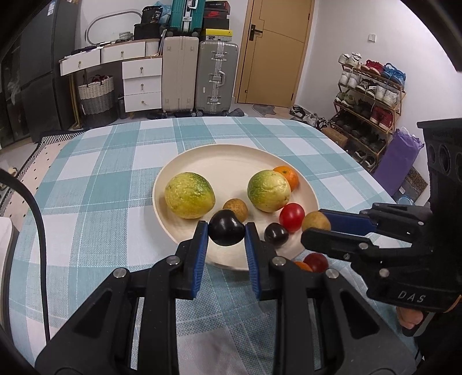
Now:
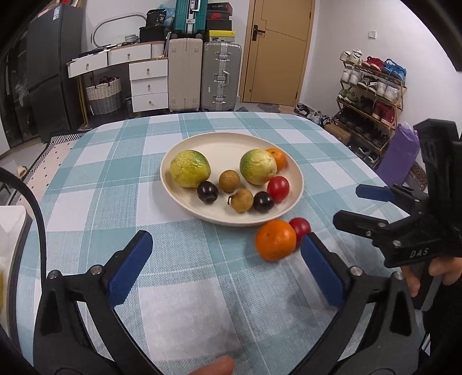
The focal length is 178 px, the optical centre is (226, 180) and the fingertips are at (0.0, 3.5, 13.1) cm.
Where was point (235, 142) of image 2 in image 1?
[238, 156]
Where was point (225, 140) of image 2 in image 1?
[227, 153]
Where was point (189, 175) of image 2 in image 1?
[190, 206]
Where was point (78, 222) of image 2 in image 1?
[62, 255]
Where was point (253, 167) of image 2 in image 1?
[265, 194]
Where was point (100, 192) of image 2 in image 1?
[84, 217]
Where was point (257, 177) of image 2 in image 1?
[270, 205]
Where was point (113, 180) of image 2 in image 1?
[99, 202]
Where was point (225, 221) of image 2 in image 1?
[235, 266]
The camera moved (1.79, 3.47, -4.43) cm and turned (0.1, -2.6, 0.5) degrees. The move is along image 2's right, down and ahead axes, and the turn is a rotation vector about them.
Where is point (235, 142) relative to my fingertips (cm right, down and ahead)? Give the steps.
In image 1: (238, 156)
Lens distortion: small
Corrected for the turn = (238, 156) rotated by (-0.1, 2.6, -0.5) degrees = (246, 156)
Disparity in y = 156 − 142 = 14 px
Pixels from centre = 156 − 180 = -24 px
Depth = (focal length × move down − pixels from centre × move ahead) / disparity = (178 × 3.47 − (-24) × (-4.43)) / 14 = (617.66 − 106.32) / 14 = 511.34 / 14 = 36.5 cm
Right of the camera ≈ 1.9 cm
Down from the camera ≈ -8.0 cm
From the fingertips = (right, down, depth) − fingertips = (1.9, -8.0, 36.5) − (0.0, 3.5, 13.1) = (1.9, -11.5, 23.4) cm
Between the fingers? no
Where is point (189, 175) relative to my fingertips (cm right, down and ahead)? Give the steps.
In image 1: (190, 206)
Lens distortion: small
Corrected for the turn = (190, 206) rotated by (-0.1, 2.6, -0.5) degrees = (199, 206)
Disparity in y = 206 − 175 = 31 px
Pixels from centre = 206 − 180 = 26 px
Depth = (focal length × move down − pixels from centre × move ahead) / disparity = (178 × 3.47 − 26 × (-4.43)) / 31 = (617.66 − (-115.18)) / 31 = 732.84 / 31 = 23.6 cm
Right of the camera = (x − centre x) × depth / focal length = (189 − 226) × 23.6 / 178 = -4.9 cm
Down from the camera = (y − centre y) × depth / focal length = (175 − 180) × 23.6 / 178 = -0.7 cm
From the fingertips = (right, down, depth) − fingertips = (-4.9, -0.7, 23.6) − (0.0, 3.5, 13.1) = (-4.9, -4.2, 10.5) cm
Between the fingers? no
